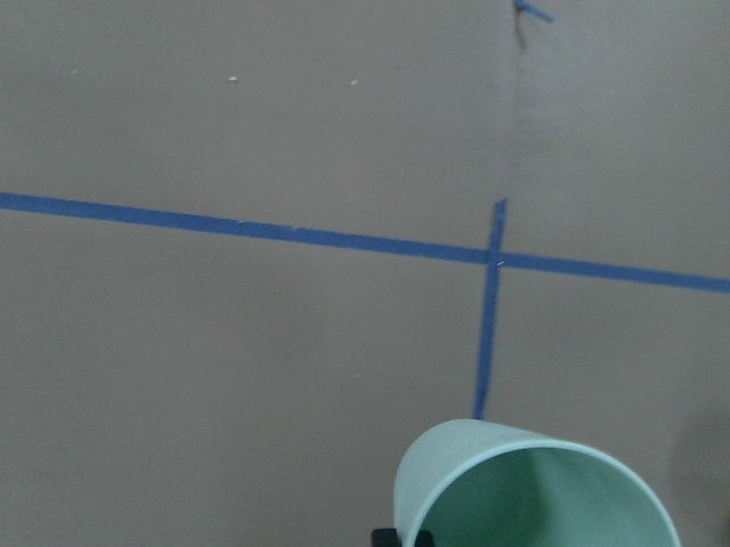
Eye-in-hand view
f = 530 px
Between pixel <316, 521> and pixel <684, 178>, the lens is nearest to pixel <316, 521>.
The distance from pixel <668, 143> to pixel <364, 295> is 24.2 cm.
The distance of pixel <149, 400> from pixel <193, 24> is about 23.3 cm.
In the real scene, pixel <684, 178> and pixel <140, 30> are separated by 37.6 cm, point to point.
